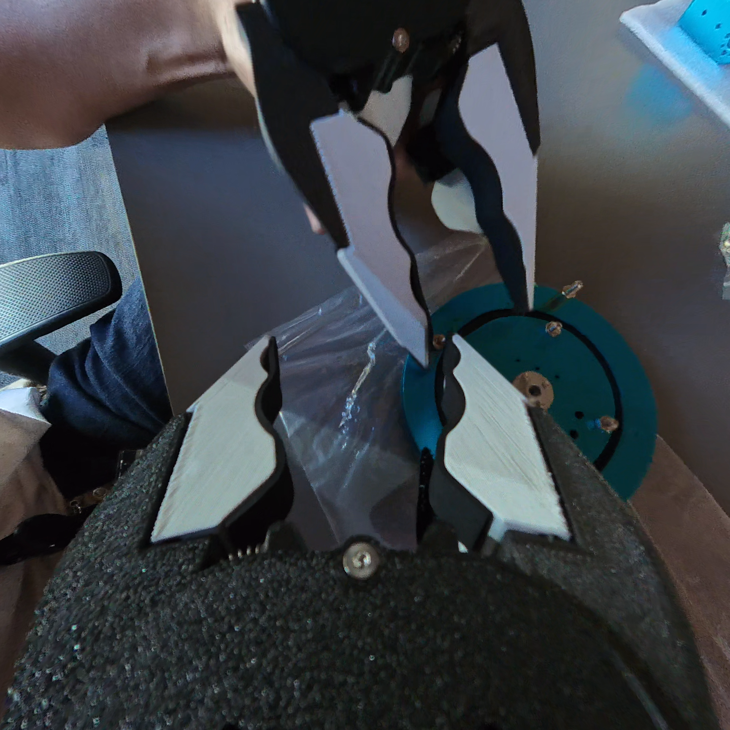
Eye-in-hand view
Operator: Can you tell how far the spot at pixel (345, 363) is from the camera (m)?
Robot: approximately 0.18 m
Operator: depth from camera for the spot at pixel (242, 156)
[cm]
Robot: approximately 22 cm
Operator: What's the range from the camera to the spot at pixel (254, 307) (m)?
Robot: approximately 0.19 m
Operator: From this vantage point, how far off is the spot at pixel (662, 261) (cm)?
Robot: approximately 20 cm
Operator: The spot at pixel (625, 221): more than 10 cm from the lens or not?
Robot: yes
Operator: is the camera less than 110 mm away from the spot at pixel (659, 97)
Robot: no
